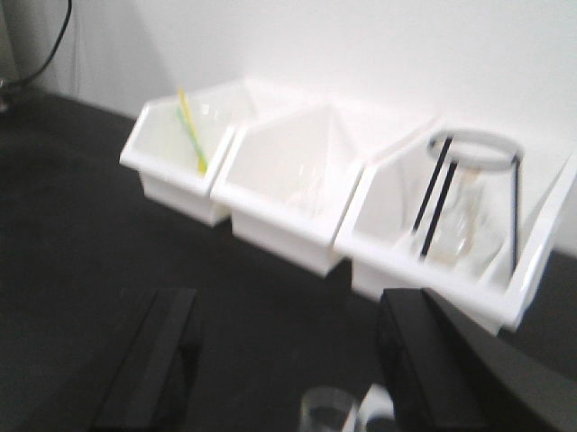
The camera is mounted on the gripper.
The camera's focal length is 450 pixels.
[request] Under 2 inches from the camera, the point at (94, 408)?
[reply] Nope.
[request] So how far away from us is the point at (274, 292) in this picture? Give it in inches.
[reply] 17.0 inches.
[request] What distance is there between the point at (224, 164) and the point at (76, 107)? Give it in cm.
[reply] 63.8 centimetres.
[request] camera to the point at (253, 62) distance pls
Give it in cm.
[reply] 68.9 centimetres.
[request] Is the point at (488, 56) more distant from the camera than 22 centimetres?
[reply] Yep.
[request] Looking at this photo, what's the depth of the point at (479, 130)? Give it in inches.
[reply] 20.8 inches.
